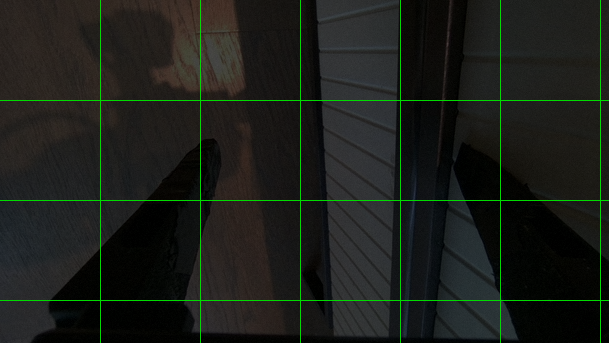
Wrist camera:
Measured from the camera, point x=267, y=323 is 19 inches away.
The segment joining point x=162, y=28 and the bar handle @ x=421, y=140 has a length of 12 inches.
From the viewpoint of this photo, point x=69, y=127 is 13 inches away.
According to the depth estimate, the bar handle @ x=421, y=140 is 5 inches from the camera.
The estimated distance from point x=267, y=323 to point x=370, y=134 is 16 inches.
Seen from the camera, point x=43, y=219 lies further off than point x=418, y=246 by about 8 inches.
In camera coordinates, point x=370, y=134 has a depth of 8 inches.
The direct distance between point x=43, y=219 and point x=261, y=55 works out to 12 inches.
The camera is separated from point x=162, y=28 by 13 inches.
